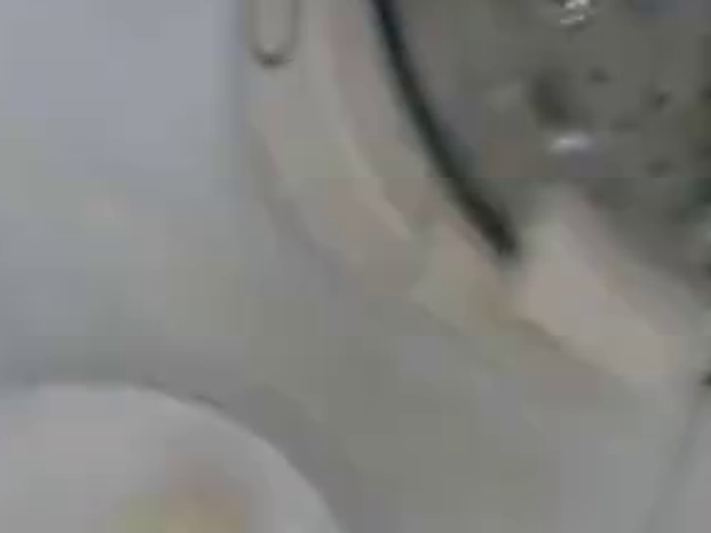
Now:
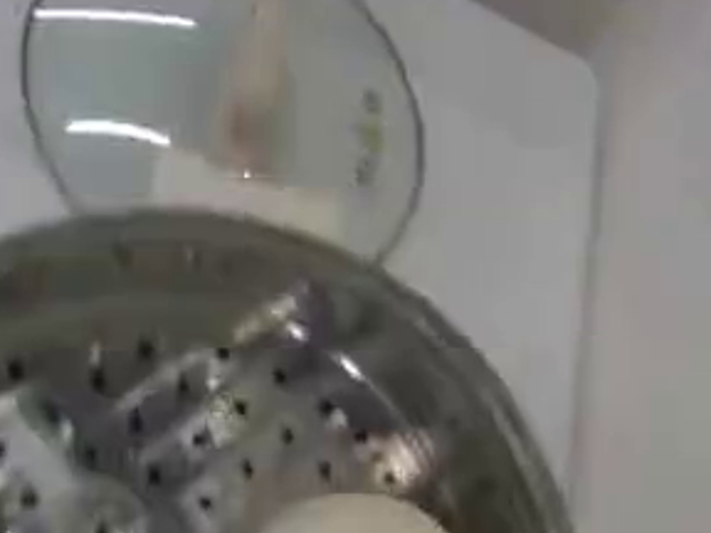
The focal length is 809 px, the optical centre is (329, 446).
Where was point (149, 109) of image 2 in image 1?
out of view
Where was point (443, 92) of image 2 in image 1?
out of view
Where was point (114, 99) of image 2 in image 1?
out of view
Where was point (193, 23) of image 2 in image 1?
out of view
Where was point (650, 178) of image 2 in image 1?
out of view
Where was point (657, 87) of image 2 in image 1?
out of view
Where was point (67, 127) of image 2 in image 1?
out of view
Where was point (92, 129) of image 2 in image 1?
out of view
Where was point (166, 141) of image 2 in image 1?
out of view
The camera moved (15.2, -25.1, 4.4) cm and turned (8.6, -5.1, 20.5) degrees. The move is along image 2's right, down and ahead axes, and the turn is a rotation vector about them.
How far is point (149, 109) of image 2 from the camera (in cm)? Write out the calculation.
In image 1: out of view, so can't triangulate
Depth by eye ≈ 54.3 cm
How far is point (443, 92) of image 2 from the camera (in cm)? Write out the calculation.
In image 1: out of view, so can't triangulate
Depth by eye ≈ 63.8 cm
